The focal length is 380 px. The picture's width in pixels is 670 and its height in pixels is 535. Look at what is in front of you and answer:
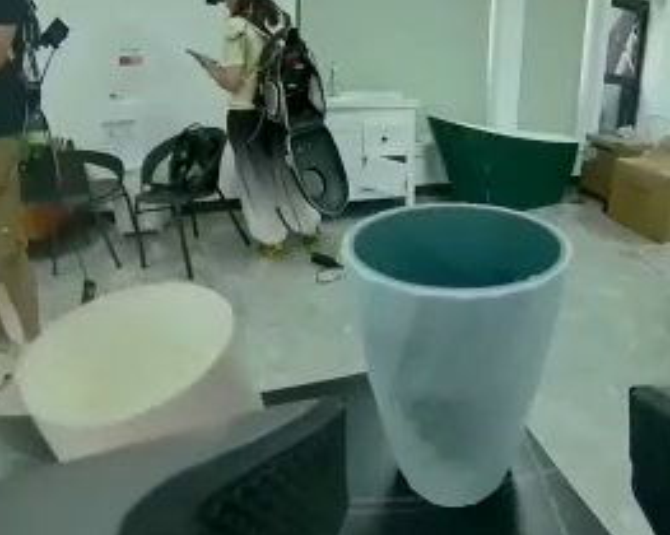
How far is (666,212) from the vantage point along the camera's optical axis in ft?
5.532

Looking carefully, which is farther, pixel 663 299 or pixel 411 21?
pixel 411 21

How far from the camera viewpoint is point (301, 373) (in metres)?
1.359

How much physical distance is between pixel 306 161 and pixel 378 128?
0.642 metres

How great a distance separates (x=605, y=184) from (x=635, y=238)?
692mm

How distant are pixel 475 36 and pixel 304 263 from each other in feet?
7.250

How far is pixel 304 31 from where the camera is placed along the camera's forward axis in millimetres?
2533

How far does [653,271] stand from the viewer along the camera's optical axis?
1.530 meters

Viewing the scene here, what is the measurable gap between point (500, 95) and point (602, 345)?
2.292 meters

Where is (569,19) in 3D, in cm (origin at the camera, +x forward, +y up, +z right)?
(244.1, 216.2, 186.9)

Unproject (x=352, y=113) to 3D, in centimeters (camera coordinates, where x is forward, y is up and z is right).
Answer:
(224.7, 92.1, 7.2)

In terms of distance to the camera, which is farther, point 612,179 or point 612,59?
point 612,59

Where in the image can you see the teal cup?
[457,347]

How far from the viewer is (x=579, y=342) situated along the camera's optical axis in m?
1.227

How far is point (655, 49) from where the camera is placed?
8.054 ft

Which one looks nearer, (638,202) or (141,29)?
(638,202)

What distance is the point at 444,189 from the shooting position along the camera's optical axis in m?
2.957

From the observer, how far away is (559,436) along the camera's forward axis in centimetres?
91.7
